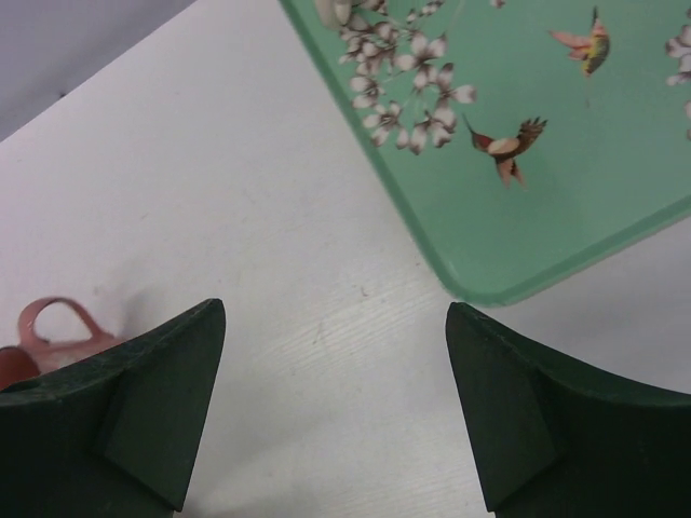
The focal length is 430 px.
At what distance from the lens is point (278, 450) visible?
15.56 inches

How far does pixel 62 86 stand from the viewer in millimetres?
540

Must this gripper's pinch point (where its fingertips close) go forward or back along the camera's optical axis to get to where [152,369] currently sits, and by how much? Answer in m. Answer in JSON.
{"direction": "back", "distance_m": 0.057}

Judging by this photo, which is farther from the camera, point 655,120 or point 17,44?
point 17,44

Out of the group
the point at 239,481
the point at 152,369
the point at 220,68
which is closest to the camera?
the point at 152,369

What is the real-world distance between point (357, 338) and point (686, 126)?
304 mm

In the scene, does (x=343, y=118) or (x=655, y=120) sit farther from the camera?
(x=343, y=118)

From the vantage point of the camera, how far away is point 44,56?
1.617 feet

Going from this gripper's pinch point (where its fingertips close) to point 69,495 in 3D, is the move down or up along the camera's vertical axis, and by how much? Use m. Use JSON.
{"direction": "down", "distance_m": 0.020}

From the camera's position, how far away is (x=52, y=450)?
0.060 metres

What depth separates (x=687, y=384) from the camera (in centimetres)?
30.1

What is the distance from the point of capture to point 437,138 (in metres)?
0.373

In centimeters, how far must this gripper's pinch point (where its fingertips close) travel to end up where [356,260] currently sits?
24.1

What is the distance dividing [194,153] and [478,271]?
319 mm

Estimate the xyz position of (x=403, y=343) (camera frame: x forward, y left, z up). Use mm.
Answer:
(369, -52, -75)

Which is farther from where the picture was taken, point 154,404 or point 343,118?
point 343,118

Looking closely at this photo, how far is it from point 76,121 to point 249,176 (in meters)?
0.266

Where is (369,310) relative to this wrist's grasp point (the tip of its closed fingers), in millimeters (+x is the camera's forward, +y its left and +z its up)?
(232, -27, -28)

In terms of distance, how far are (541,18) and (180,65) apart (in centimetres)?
37.3

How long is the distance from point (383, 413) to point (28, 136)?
0.562 metres

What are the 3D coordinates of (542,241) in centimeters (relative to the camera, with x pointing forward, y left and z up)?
(33.9, -15.9, 1.3)

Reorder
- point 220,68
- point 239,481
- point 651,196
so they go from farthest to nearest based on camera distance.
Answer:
point 220,68
point 239,481
point 651,196

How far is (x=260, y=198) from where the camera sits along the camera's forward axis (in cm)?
42.8

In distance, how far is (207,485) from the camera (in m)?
0.415

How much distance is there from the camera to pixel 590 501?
6.9cm

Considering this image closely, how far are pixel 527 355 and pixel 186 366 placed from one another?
0.084 meters

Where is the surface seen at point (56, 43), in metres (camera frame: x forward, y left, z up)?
(0.484, 0.330, 0.246)
